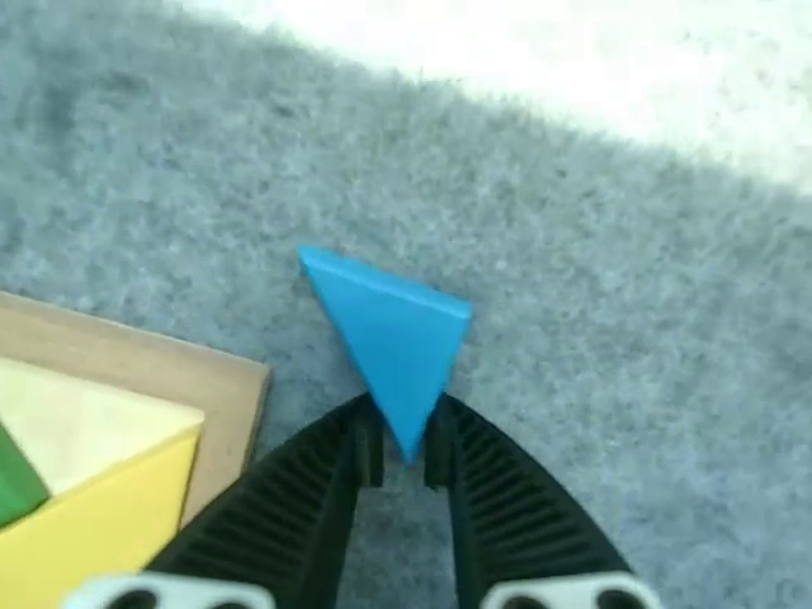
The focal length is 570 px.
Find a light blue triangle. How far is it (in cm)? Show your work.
Pixel: (386, 331)
Edges: (351, 356), (458, 298)
Apparent size = √((458 − 351)² + (356 − 298)²) = 122 px
Physical size ≈ 2.2 cm
Depth = focal length × physical size ÷ apparent size = 570 × 2.2 ÷ 122 = 10.3 cm
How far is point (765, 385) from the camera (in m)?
0.117
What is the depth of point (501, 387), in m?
0.118
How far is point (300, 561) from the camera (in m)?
0.081
